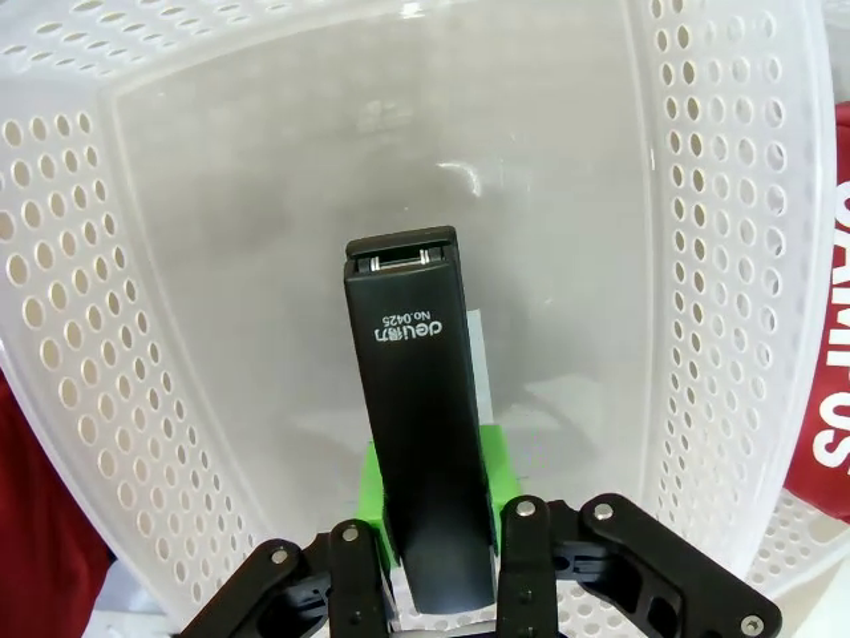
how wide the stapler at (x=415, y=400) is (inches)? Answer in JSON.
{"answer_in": 1.0}

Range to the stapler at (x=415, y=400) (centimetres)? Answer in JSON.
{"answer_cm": 11.4}

